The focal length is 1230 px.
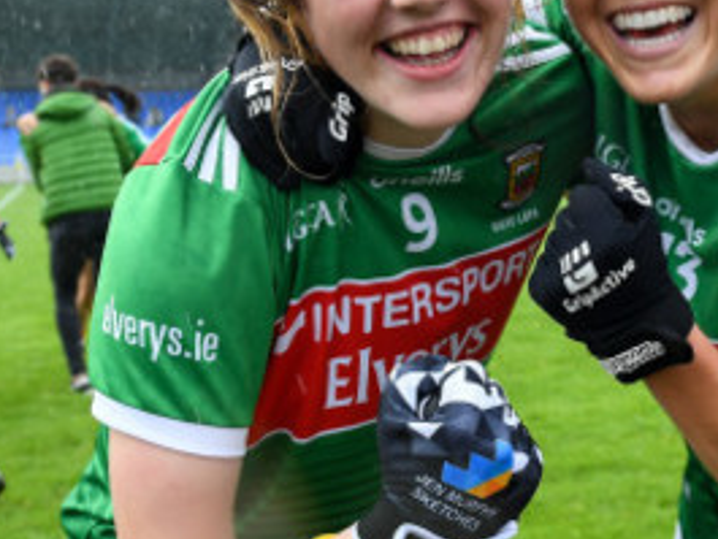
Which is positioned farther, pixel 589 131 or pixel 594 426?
pixel 594 426

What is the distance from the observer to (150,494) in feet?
6.22

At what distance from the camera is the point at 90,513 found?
2.40 metres

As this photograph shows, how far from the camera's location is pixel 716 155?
6.76ft

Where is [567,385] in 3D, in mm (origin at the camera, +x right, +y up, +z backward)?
(1480, -830, -8664)

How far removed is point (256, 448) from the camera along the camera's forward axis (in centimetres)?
219

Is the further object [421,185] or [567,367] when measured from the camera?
[567,367]

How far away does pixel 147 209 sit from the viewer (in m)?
1.90

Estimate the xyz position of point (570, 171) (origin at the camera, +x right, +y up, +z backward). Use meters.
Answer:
(0.40, 0.19, -2.32)

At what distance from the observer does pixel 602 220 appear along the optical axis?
5.66ft

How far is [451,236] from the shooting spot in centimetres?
214

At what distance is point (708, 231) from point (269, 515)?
94 centimetres

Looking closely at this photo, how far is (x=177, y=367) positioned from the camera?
6.14ft

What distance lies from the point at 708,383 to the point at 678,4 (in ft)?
2.05

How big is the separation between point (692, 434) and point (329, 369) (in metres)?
0.65

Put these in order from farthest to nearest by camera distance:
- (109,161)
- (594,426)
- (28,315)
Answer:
(28,315) > (109,161) > (594,426)

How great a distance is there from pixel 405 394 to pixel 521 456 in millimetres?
176

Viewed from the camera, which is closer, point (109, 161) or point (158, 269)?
point (158, 269)

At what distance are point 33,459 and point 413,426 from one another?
6.56m

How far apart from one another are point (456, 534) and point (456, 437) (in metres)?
0.13

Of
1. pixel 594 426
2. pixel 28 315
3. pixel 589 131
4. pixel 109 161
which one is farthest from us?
pixel 28 315

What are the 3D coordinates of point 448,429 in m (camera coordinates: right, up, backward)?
(0.12, -0.21, -1.60)

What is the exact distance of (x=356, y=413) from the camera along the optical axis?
221 centimetres
